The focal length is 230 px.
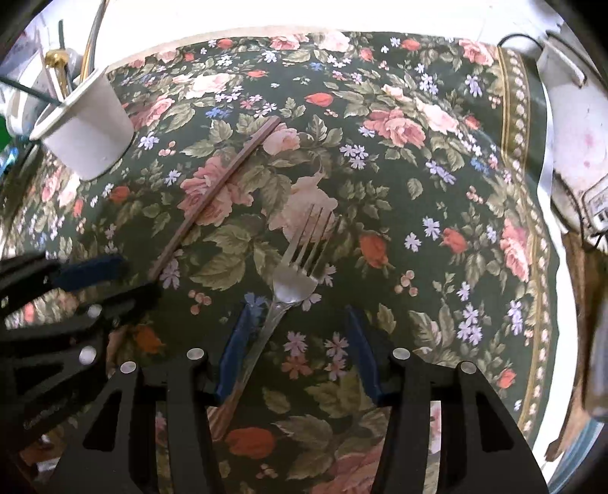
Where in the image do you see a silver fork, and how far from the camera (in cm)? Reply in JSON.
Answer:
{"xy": [300, 262], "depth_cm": 13.4}

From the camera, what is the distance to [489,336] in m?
0.12

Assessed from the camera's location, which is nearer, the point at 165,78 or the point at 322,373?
the point at 322,373

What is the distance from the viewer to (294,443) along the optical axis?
0.10 m

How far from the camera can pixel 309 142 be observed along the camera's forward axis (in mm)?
165

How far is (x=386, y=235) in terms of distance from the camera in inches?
5.24

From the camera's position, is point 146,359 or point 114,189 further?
point 114,189

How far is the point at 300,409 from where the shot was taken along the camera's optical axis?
0.353ft

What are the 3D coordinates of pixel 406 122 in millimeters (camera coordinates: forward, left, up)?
(182, -104, 122)

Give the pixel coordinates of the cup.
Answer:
(92, 130)

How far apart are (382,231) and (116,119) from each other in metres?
0.25

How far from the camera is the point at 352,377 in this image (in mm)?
110

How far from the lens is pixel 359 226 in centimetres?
13.6

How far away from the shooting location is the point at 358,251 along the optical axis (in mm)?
131

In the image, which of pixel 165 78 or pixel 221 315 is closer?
pixel 221 315

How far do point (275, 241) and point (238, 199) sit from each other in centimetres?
4.0

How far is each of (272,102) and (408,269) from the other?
7.23 inches

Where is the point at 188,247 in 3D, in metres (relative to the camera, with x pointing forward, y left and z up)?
(0.139, 0.070, 0.002)

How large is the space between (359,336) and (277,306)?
0.05m
